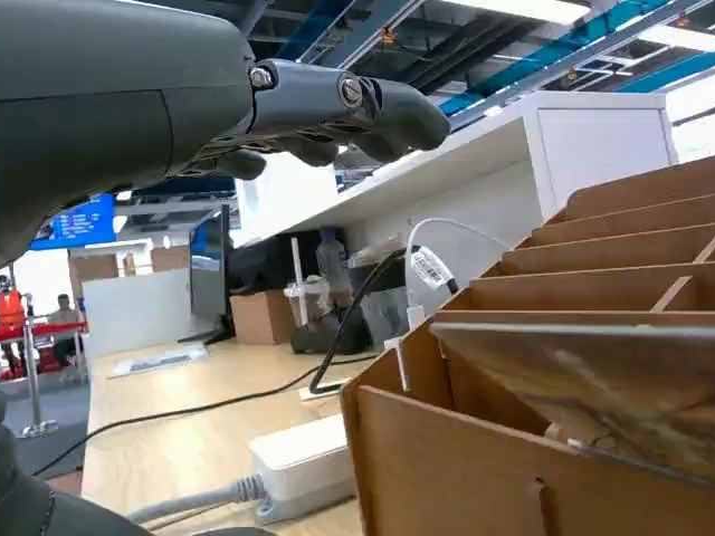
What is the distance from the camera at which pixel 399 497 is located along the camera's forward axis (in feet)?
0.579

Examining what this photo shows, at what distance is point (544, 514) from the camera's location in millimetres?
117

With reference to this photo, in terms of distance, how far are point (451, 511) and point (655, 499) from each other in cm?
6.9

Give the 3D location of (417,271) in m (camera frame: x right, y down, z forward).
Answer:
(0.041, 0.003, 0.339)

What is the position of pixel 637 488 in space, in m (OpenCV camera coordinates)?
(0.056, 0.044, 0.098)

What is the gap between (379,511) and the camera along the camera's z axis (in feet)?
0.629

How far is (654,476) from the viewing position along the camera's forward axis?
0.095 meters

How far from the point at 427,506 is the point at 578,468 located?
68 millimetres

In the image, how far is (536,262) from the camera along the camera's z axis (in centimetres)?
23.4

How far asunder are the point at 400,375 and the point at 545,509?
10.7 centimetres

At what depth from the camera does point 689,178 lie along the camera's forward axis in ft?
0.722

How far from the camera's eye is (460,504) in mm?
146

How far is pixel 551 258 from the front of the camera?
0.227 meters

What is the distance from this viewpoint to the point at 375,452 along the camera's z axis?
0.622 ft

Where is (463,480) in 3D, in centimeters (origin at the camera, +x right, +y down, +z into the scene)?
(3.1, 6.3, 14.3)
